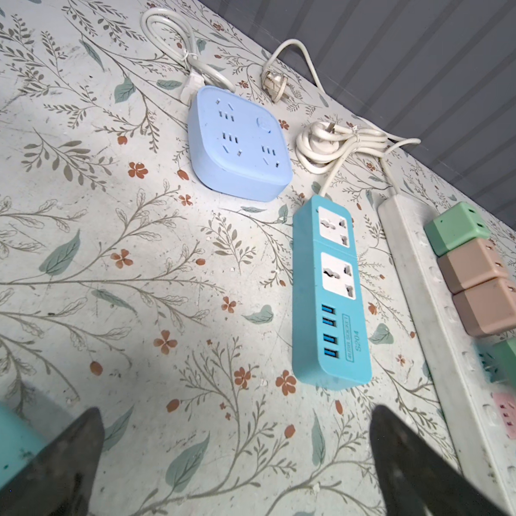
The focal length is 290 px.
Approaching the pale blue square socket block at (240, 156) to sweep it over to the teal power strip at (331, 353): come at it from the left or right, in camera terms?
left
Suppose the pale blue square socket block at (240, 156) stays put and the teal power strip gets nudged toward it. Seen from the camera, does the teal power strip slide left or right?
left
